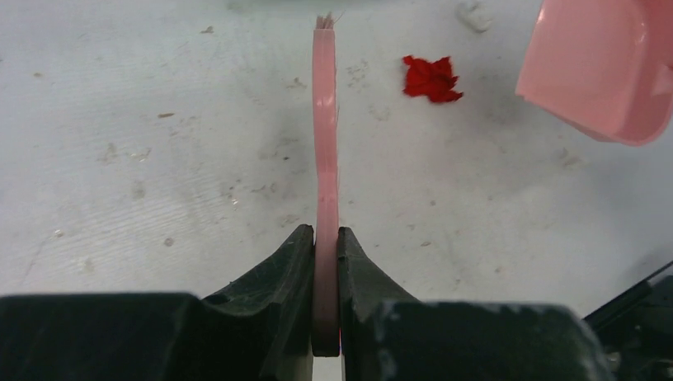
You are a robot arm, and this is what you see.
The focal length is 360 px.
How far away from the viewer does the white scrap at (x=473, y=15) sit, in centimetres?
Roughly 44.0 centimetres from the viewpoint.

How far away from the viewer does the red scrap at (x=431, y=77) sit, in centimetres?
Roughly 39.4 centimetres from the viewpoint.

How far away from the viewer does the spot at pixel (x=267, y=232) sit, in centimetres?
Roughly 32.1 centimetres from the viewpoint.

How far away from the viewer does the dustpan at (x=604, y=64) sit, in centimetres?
Roughly 28.0 centimetres from the viewpoint.

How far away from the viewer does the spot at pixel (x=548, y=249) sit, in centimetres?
Roughly 42.5 centimetres from the viewpoint.

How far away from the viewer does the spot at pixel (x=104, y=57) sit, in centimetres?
Roughly 30.1 centimetres from the viewpoint.

